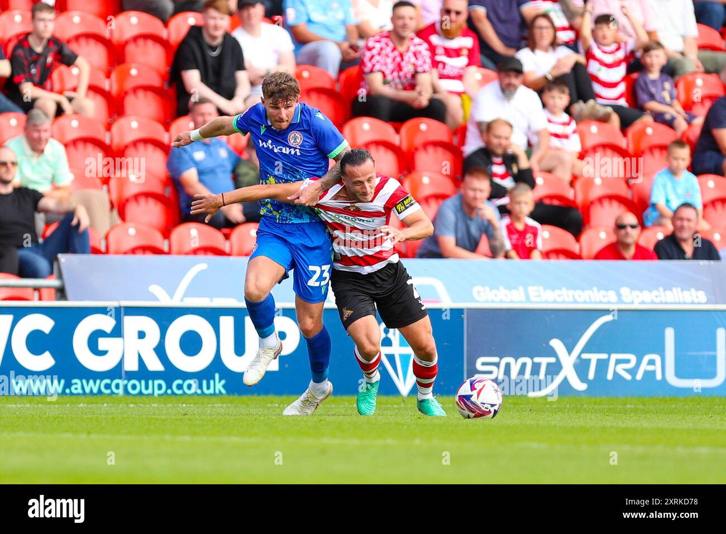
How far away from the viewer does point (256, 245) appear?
8.84 meters

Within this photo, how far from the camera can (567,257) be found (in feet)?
50.9

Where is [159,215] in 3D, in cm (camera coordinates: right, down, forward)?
(-242, -61, 1416)

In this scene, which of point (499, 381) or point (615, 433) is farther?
point (499, 381)

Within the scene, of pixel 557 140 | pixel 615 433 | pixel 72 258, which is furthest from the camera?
pixel 557 140

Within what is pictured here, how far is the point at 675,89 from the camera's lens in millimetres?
18453

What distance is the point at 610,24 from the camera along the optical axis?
57.5 ft

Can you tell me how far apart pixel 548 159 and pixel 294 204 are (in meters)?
8.28

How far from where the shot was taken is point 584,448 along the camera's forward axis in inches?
255

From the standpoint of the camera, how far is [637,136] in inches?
691

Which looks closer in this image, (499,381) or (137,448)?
(137,448)

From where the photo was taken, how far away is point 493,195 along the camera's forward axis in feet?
49.8

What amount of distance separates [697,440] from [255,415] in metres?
3.36

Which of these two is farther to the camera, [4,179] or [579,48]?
[579,48]

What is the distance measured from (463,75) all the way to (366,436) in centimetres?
1039

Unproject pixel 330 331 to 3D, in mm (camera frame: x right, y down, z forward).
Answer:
(-346, 683, 12633)

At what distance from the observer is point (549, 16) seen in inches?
677

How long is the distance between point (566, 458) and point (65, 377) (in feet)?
23.5

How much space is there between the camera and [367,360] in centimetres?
895

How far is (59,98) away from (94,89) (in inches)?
30.8

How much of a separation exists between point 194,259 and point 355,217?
15.2 ft

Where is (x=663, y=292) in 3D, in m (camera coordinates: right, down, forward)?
(3.65, 0.32, 14.52)

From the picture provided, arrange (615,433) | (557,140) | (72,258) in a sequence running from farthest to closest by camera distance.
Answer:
(557,140) → (72,258) → (615,433)
